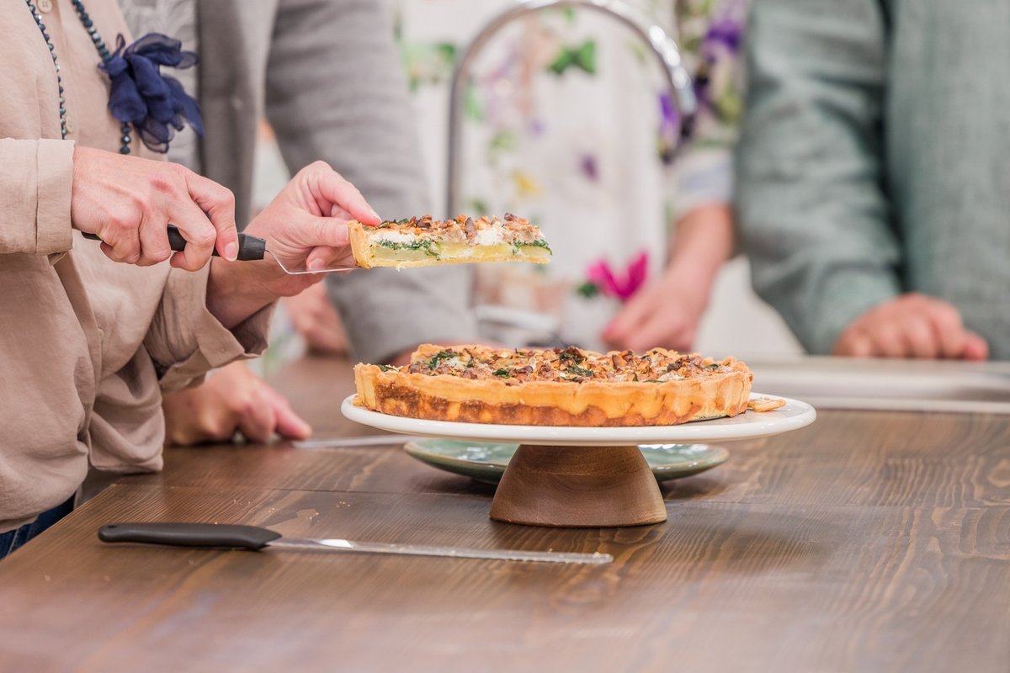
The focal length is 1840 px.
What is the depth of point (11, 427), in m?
1.241
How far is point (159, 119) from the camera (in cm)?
135.9
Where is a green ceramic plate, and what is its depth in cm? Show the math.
Position in the image: (501, 454)
Edge pixels: (404, 448), (722, 460)
Apparent size = √((722 − 404)² + (460 − 448)²) = 318 px
Real size ≈ 23.6 cm
Distance from the camera = focal length × real size / apparent size = 1840 × 23.6 / 318 = 136.6 cm
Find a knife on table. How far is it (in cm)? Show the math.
Position in the image: (272, 537)
Edge pixels: (98, 530), (611, 558)
Apparent size = √((611 − 98)² + (558 − 530)²) = 514 px
Real size ≈ 31.9 cm
Distance from the camera = focal length × real size / apparent size = 1840 × 31.9 / 514 = 114.2 cm
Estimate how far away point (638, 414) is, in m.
1.160
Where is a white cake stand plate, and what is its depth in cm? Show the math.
Position in the image: (587, 462)
Edge pixels: (348, 418), (813, 418)
Apparent size = 813 − 348 = 465 px
Real size ≈ 30.6 cm
Distance from the camera = focal length × real size / apparent size = 1840 × 30.6 / 465 = 121.1 cm
